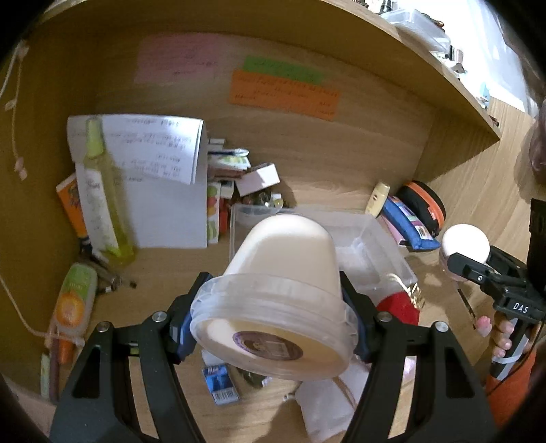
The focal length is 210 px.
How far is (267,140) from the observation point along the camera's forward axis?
378 millimetres

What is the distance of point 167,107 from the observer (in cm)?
29.1

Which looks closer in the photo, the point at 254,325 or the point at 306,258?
the point at 254,325

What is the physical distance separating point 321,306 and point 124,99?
41.3 cm

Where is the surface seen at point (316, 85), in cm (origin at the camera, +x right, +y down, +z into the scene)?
(8.2, -25.2, 32.7)

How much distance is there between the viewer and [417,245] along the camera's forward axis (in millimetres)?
378

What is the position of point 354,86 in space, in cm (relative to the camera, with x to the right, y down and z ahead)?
(16.4, -26.9, 33.6)

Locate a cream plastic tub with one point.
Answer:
(283, 273)

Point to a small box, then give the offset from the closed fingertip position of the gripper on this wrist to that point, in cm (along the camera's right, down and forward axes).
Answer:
[220, 382], offset (-5.5, 13.5, 3.7)

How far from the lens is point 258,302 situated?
6.2 cm

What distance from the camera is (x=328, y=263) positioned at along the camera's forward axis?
0.306 feet

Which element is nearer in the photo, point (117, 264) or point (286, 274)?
point (286, 274)

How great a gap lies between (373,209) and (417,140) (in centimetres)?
23.8

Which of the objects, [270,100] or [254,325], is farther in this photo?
[270,100]

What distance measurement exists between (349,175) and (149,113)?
0.447 m

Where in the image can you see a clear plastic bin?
(372,252)

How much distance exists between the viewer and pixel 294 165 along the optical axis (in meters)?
0.423

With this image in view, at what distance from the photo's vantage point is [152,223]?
0.283 metres

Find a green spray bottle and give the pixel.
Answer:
(102,191)

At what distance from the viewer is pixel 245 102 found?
0.324m

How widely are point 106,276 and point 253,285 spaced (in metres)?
0.291
